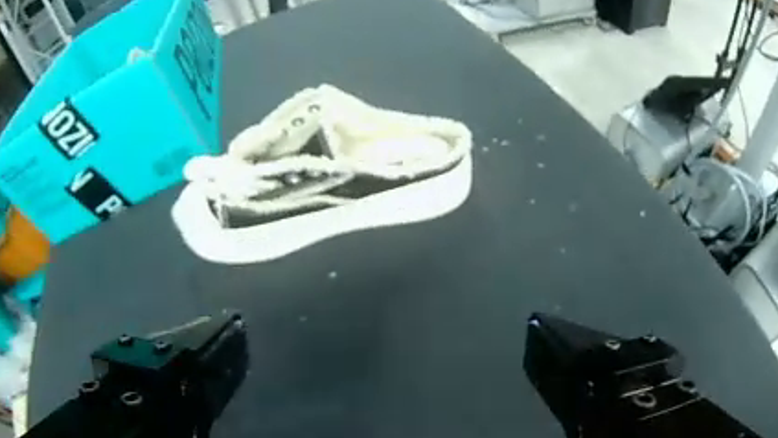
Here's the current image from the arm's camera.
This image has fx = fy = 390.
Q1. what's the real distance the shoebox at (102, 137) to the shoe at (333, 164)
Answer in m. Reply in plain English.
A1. Somewhere around 0.281m.

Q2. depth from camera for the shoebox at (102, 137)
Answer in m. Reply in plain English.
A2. The depth is 0.330m.

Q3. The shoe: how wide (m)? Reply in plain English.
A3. It's about 0.118m across.

